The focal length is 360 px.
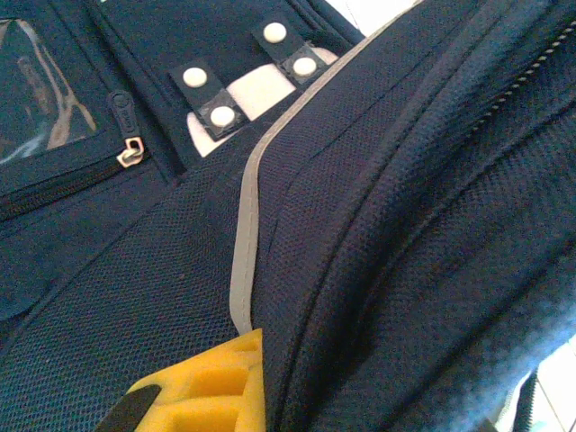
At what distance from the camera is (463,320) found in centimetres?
5.0

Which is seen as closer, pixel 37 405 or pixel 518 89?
pixel 518 89

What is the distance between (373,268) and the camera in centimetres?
6.5

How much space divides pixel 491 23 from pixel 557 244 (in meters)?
0.04

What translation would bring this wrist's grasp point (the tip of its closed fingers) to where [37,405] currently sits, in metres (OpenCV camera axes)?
(-0.085, 0.029, 0.025)

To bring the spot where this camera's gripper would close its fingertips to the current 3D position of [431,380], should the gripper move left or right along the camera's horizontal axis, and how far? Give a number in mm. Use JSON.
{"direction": "right", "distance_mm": 19}

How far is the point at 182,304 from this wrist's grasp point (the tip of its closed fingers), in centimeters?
5.5

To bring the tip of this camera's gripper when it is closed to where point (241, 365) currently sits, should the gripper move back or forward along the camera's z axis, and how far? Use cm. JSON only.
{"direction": "back", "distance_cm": 2.2}

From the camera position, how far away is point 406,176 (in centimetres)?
6.3

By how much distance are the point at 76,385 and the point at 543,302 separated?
0.14 metres

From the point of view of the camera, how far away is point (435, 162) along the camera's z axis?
6.3 centimetres

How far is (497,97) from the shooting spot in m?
0.06

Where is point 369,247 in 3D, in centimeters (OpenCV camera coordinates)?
(1.5, 0.5, 6.4)

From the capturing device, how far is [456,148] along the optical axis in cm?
6.4

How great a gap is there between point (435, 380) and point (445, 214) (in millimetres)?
27

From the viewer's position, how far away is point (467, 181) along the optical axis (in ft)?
0.20

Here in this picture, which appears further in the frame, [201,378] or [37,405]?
[37,405]

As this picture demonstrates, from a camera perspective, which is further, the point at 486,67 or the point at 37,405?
the point at 37,405

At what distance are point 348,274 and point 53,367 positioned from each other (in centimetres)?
12.0

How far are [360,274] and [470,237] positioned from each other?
19mm

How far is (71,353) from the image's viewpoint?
5.04 inches

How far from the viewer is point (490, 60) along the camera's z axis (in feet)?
0.20

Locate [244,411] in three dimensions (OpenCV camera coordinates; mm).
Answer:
(-7, 31, 57)

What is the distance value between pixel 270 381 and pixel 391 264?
0.03 meters

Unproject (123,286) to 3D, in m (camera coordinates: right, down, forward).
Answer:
(-0.064, 0.027, 0.140)
